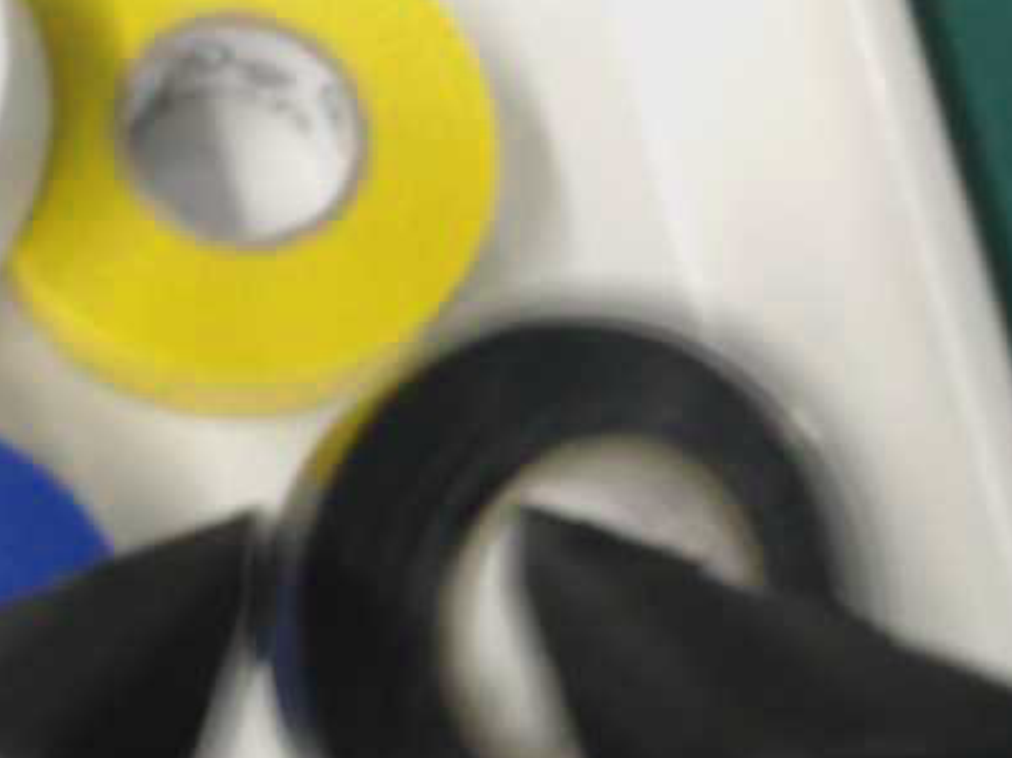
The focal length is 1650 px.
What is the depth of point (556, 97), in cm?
26.5
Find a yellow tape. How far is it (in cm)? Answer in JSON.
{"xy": [199, 323], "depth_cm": 22.6}
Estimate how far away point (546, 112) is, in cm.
26.4
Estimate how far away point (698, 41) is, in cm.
26.1
